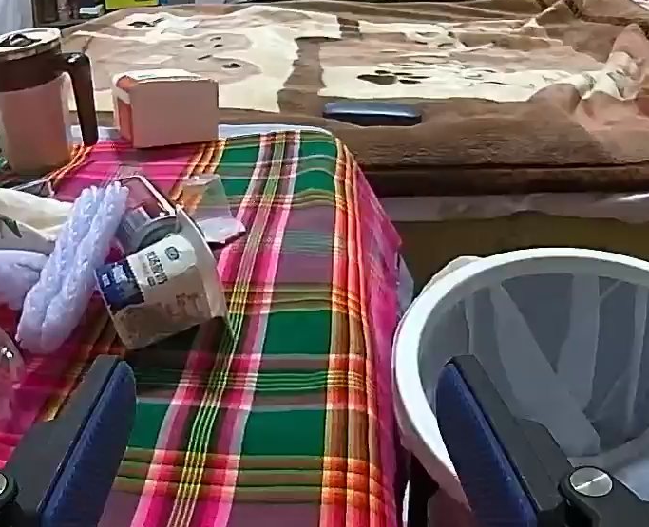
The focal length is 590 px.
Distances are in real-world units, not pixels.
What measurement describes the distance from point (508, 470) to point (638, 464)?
1.203ft

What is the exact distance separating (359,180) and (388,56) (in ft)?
2.572

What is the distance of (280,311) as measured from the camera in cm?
33.4

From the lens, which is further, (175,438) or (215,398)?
(215,398)

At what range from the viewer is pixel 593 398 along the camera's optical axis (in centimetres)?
40.7

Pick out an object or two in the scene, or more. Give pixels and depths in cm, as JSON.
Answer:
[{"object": "white-rimmed bin", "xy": [597, 353], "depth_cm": 39.4}]

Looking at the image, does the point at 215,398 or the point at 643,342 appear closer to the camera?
the point at 215,398

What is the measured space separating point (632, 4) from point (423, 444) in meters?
1.604

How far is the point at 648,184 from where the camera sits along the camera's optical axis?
70.8cm

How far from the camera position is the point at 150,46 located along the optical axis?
51.34 inches

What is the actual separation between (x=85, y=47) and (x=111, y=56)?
14.4 centimetres

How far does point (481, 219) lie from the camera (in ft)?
2.393

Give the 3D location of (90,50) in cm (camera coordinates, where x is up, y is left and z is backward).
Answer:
(49.9, 54.7, -124.0)

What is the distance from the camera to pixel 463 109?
0.871m

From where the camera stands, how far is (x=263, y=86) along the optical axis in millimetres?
972

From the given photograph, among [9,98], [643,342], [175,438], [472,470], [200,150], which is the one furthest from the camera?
[200,150]

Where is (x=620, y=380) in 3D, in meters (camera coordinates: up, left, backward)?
(-0.089, -0.221, -0.391)

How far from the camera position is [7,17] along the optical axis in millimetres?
2039
